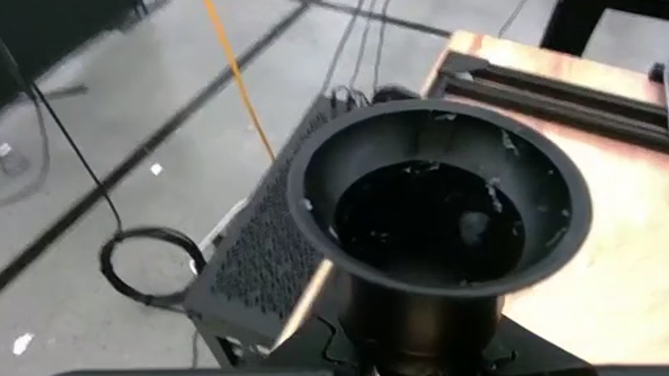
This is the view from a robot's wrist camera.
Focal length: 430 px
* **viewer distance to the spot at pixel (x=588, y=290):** 0.2 m
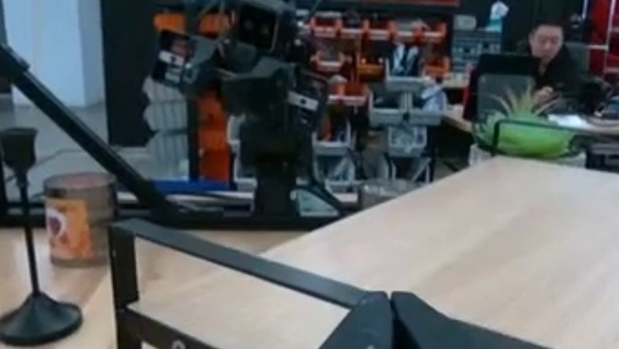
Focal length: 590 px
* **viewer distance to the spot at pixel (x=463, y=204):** 0.4 m
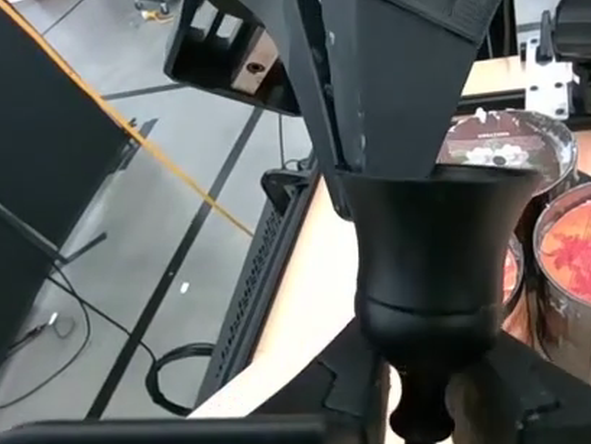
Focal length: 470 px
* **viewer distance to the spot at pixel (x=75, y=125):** 2.7 m
